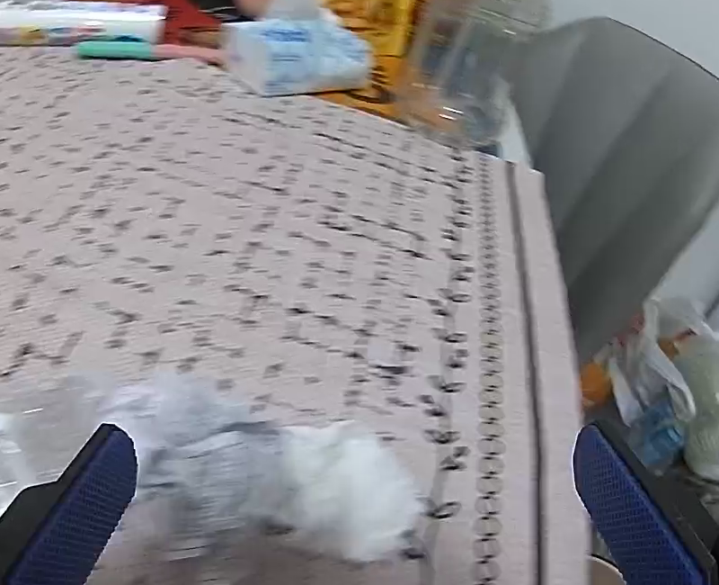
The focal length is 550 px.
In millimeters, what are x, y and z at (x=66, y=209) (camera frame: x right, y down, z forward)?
(-189, -53, 319)

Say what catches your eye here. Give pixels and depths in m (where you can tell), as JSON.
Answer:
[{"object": "white tissue ball", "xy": [352, 490], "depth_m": 0.211}, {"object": "pink patterned tablecloth", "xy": [82, 200], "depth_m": 0.329}, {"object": "clear plastic wrapper", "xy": [11, 444]}, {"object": "crumpled grey paper wad", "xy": [208, 453], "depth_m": 0.169}]

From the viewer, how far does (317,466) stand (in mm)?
210

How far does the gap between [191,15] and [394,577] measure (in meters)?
0.70

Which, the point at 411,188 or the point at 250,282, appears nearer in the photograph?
the point at 250,282

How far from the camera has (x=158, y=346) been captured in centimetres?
26.7

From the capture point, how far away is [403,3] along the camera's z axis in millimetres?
650

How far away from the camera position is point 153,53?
0.51 metres

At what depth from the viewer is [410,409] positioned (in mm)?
282

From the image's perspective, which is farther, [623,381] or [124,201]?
[623,381]

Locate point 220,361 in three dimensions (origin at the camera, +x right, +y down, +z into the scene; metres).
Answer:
(-0.070, 0.035, 0.271)

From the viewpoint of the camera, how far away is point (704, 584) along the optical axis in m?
0.06

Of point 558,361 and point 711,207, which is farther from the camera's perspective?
point 711,207

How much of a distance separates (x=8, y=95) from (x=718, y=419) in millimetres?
1145

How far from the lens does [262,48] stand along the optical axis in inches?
18.74

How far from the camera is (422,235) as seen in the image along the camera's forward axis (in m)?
0.40

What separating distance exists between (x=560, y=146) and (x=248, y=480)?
82.3 centimetres

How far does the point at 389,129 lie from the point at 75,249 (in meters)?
0.33
